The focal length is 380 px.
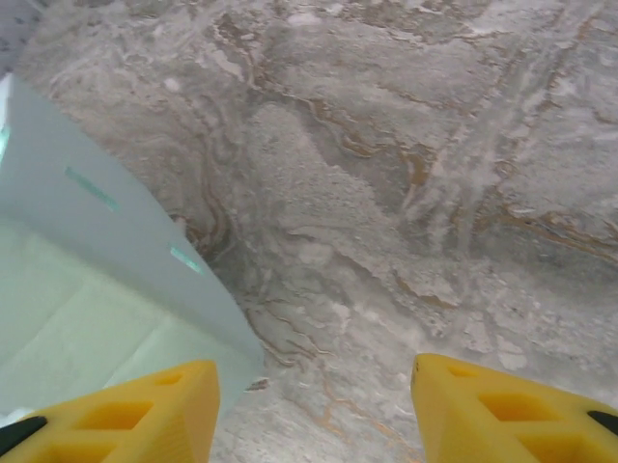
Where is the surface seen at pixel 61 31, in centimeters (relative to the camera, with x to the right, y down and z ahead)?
(-40.1, -32.3, 60.1)

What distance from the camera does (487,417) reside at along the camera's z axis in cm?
6.2

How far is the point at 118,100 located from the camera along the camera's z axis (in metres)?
0.440

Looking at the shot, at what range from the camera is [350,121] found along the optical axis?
27.7cm

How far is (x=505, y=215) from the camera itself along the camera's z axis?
0.676ft

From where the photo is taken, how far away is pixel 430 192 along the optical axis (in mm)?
230

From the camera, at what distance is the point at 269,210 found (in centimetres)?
28.0

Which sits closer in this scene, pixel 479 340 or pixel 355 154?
pixel 479 340

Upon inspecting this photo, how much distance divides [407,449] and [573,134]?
190mm

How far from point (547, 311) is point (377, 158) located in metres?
0.135

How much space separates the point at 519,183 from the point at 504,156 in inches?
0.76

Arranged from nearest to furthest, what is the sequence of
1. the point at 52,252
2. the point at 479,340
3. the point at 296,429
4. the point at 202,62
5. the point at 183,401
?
the point at 183,401 → the point at 52,252 → the point at 479,340 → the point at 296,429 → the point at 202,62

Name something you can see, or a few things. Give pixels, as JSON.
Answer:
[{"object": "box wall", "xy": [105, 241]}]

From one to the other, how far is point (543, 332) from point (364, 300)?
0.092 m

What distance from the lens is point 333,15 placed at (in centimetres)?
32.7

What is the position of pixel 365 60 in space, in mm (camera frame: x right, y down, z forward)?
(43, -134, 292)

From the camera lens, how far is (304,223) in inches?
10.35

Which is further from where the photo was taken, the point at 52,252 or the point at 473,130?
the point at 473,130
